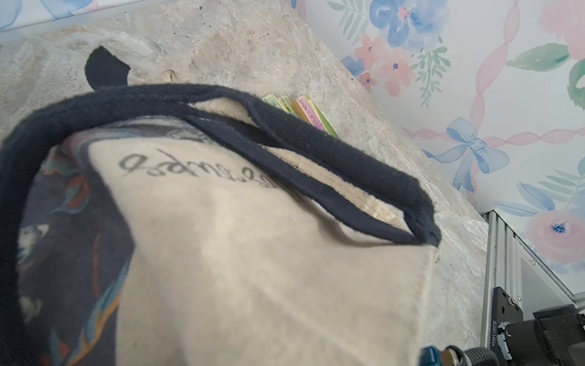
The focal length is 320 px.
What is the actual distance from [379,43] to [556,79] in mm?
323

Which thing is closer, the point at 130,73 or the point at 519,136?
the point at 130,73

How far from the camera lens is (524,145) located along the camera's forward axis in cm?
63.6

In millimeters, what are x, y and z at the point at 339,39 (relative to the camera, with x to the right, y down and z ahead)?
(105, -298, 704)

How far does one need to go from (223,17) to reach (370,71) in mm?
340

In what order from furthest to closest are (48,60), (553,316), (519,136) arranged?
(519,136) → (553,316) → (48,60)

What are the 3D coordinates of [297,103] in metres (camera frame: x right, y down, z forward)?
(0.008, -0.113, 0.483)

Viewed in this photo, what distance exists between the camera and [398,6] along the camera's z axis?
619 mm

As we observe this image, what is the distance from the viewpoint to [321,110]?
0.560 m

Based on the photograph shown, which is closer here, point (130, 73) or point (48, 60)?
point (48, 60)

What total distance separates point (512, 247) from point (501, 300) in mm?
180

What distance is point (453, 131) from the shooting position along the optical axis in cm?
68.8

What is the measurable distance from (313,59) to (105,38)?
0.359 metres

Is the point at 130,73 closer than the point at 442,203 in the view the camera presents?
Yes

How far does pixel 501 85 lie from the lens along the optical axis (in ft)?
1.975

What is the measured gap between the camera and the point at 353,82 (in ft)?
2.181

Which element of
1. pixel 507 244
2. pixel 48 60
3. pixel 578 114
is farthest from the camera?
pixel 507 244

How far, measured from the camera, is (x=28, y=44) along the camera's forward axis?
340mm

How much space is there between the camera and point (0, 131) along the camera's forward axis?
29.3 centimetres

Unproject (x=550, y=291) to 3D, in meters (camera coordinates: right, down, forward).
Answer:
(0.574, 0.225, 0.711)

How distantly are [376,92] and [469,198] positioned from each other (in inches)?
12.55

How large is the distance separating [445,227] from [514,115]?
9.86 inches

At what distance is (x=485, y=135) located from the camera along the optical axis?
66.1 cm
